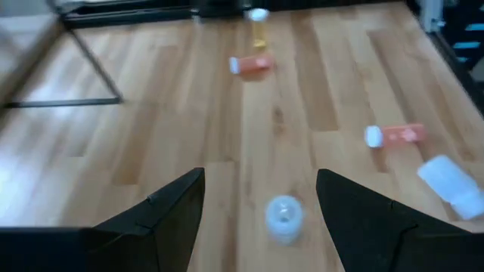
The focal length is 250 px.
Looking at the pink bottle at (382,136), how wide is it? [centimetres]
2.4 cm.
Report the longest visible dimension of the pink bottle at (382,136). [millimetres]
79 mm.
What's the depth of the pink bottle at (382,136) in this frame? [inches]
11.7 in.
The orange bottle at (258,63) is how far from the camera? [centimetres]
41.1 cm.
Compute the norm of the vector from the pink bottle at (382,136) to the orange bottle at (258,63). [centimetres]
22.2 cm.
